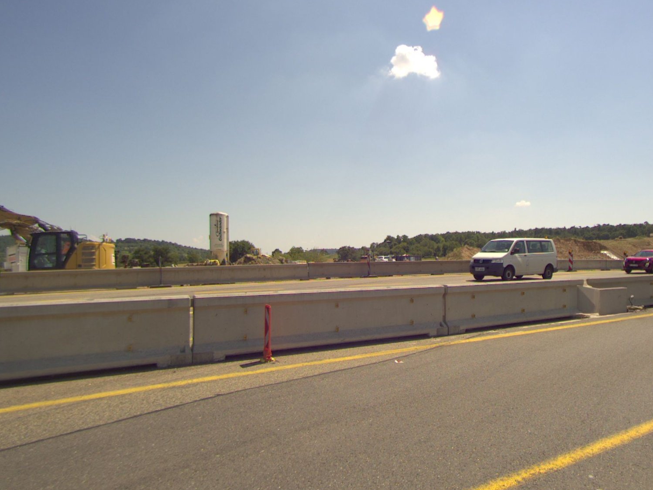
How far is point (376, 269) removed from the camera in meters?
23.1

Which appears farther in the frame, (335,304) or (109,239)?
(109,239)

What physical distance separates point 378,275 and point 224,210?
46.1 metres

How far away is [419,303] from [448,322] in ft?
2.12

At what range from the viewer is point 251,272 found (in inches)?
802

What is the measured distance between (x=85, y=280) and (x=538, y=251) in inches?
775

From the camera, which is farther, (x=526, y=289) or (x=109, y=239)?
(x=109, y=239)

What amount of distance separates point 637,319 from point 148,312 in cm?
865

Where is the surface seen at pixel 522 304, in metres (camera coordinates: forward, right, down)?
(8.10, 3.82, 1.11)

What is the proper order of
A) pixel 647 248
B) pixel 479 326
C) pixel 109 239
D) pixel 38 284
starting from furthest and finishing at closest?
1. pixel 647 248
2. pixel 109 239
3. pixel 38 284
4. pixel 479 326

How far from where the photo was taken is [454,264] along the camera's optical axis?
25217 mm

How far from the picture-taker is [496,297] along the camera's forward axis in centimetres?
783

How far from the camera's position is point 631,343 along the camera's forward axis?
6.08m

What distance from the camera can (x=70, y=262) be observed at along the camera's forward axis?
68.2ft

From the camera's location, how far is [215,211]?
61160 millimetres

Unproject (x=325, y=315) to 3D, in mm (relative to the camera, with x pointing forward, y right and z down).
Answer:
(6261, -2, 977)

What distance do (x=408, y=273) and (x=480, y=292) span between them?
13683mm

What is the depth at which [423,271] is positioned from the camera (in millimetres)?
22649

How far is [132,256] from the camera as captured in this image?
41088 millimetres

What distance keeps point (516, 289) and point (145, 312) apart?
6466mm

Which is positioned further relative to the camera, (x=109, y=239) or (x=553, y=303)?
(x=109, y=239)

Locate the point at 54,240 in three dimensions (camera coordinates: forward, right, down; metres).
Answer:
(20.58, -12.30, -0.21)

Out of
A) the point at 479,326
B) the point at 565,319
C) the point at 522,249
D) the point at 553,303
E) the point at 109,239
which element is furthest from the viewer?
the point at 109,239
